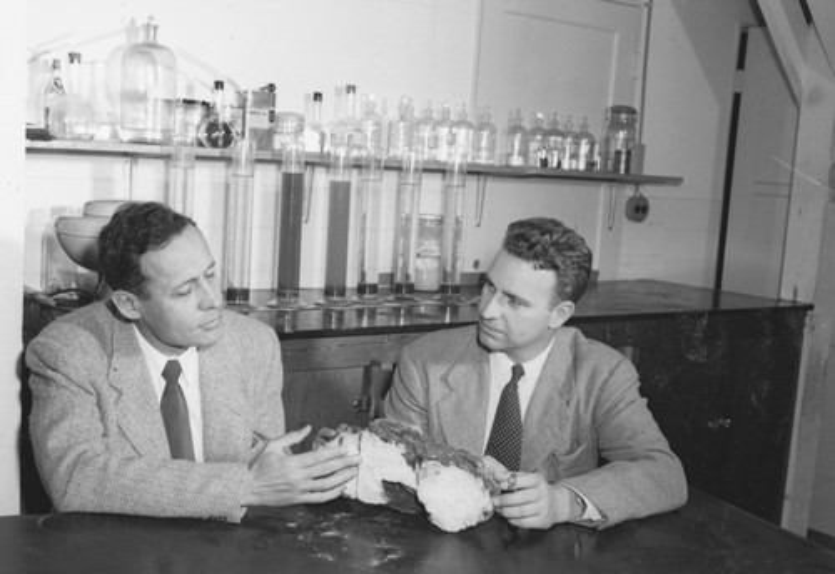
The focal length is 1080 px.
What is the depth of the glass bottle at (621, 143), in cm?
448.0
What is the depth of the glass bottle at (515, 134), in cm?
414.8
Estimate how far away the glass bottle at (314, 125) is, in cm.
361.1
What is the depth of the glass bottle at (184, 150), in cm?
328.9
